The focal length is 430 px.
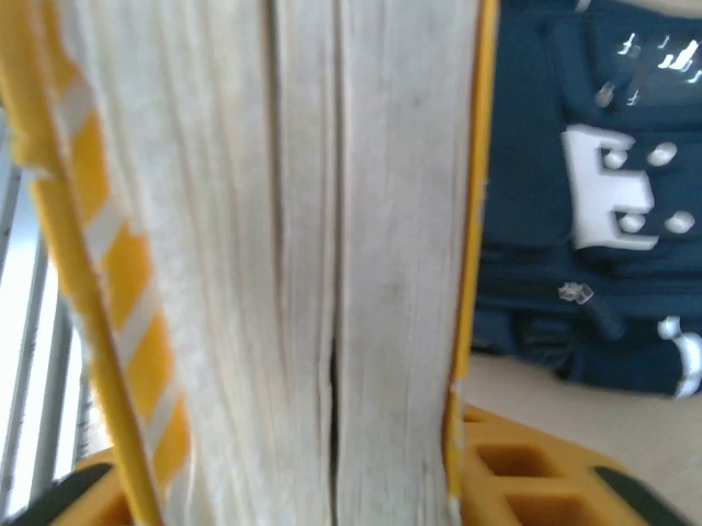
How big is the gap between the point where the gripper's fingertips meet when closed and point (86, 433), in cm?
25.3

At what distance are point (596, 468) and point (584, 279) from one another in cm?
27.0

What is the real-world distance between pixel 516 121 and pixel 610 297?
15.0 cm

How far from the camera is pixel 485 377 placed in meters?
0.310

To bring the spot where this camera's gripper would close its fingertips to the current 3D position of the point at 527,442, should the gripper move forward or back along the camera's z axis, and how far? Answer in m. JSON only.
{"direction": "back", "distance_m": 0.023}

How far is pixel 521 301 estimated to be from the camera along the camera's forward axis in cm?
29.2

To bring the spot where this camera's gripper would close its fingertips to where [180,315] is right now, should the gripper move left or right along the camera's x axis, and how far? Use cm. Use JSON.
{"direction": "left", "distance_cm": 2.1}

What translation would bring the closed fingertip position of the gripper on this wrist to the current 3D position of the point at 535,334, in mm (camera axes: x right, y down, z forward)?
(124, 15, 192)

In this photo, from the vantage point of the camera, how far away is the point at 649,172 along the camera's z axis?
1.095 feet

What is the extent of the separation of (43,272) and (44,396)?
0.088m

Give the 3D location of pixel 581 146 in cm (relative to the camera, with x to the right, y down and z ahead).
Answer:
(18.6, -9.1, 34.2)

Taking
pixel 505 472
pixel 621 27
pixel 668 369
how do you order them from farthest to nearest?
pixel 621 27
pixel 668 369
pixel 505 472

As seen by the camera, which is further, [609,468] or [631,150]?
[631,150]

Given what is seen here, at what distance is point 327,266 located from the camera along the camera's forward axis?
5.3 centimetres

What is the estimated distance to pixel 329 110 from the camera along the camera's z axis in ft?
0.161

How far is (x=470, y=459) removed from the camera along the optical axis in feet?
0.211

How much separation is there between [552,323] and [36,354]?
344mm

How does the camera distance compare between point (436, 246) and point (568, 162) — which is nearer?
point (436, 246)

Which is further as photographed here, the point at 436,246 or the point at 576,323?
the point at 576,323

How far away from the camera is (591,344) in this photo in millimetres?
285

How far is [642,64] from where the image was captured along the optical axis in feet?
1.249

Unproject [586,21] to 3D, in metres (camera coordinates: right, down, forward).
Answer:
(0.222, -0.223, 0.400)

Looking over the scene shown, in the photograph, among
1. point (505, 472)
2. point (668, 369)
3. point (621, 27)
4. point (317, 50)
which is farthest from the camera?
point (621, 27)

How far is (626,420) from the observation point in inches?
12.15

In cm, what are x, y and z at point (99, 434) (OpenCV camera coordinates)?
(-15.7, 11.0, 27.1)

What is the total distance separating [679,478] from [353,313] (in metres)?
0.362
